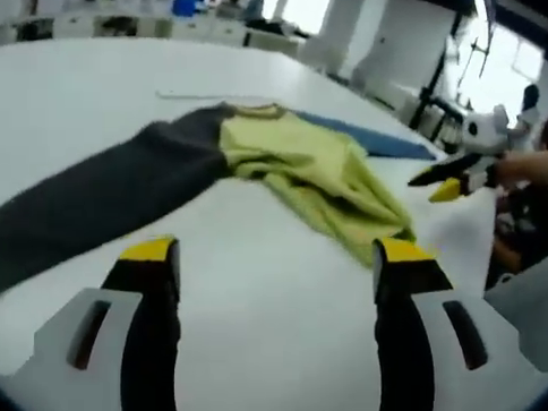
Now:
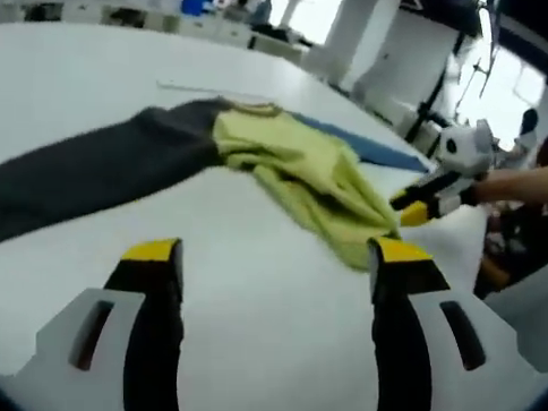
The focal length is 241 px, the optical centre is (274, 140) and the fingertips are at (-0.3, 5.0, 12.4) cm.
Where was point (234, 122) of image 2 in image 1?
[240, 130]
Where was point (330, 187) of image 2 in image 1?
[341, 189]
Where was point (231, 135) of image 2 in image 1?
[238, 144]
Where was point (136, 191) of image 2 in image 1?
[149, 214]
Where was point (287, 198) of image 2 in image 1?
[300, 204]
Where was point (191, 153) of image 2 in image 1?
[202, 167]
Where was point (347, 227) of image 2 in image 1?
[361, 227]
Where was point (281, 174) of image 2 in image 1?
[292, 181]
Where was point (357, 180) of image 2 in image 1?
[367, 178]
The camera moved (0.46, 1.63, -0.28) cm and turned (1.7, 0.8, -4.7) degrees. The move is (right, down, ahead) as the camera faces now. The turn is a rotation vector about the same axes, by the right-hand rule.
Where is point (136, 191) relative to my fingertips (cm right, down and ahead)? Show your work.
Match in image 1: (149, 214)
Lens distortion: significant, but it mostly cancels in the depth
Corrected for the turn = (149, 214) rotated by (-1.7, -0.8, 4.7) degrees = (137, 212)
Shift in y = 212 - 191 = 21 px
Pixels from centre = 212 - 140 = 72 px
Depth = (focal length * move down - pixels from centre * move ahead) / shift = (241 * 1.63 - 72 * (-0.28)) / 21 = (392.83 - (-20.16)) / 21 = 412.99 / 21 = 19.7 cm
Right of the camera ~ -13.0 cm
Down from the camera ~ 4.9 cm
From the fingertips = (right, down, depth) - fingertips = (-13.0, 4.9, 19.7) - (-0.3, 5.0, 12.4) = (-12.7, -0.1, 7.3) cm
Would closing now pinch that exact spot? no
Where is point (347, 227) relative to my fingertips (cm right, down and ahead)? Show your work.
Match in image 1: (361, 227)
Lens distortion: too large to triangulate
Depth ~ 24.2 cm
Right of the camera ~ 7.9 cm
Down from the camera ~ 9.5 cm
From the fingertips = (right, down, depth) - fingertips = (7.9, 9.5, 24.2) - (-0.3, 5.0, 12.4) = (8.2, 4.5, 11.8) cm
Would closing now pinch that exact spot? no
